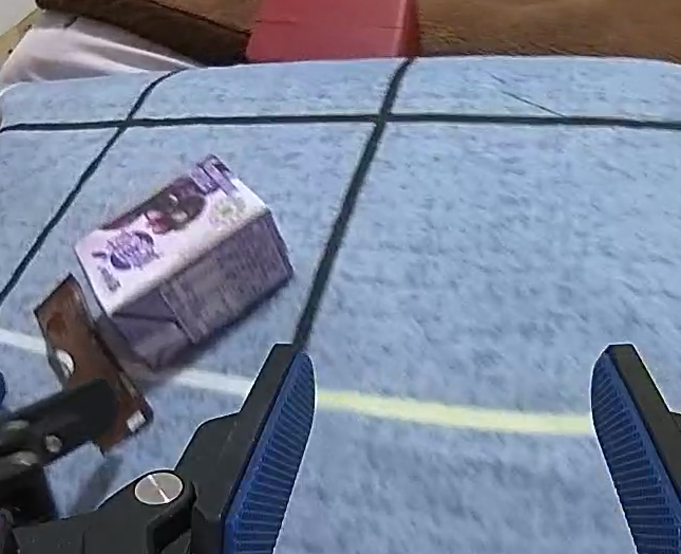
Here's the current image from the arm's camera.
which farther the spot at pixel (142, 548) or the spot at pixel (110, 483):
The spot at pixel (110, 483).
closest between the spot at pixel (380, 171) and the spot at pixel (55, 1):
The spot at pixel (380, 171).
depth at the spot at pixel (313, 199):
283 millimetres.
the spot at pixel (142, 548) distance from the spot at pixel (54, 102):
410 millimetres.
the spot at pixel (36, 287) camera range:
287 millimetres.
